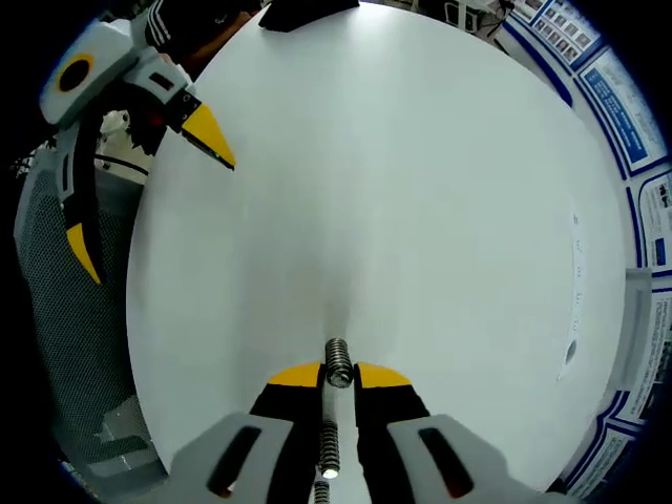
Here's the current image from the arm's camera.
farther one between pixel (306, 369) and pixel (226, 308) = pixel (226, 308)
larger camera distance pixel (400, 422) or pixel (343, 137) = pixel (343, 137)
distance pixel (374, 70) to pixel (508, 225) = 23.6 cm
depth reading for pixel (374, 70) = 19.4 cm
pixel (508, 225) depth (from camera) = 18.4 cm
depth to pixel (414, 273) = 17.2 cm
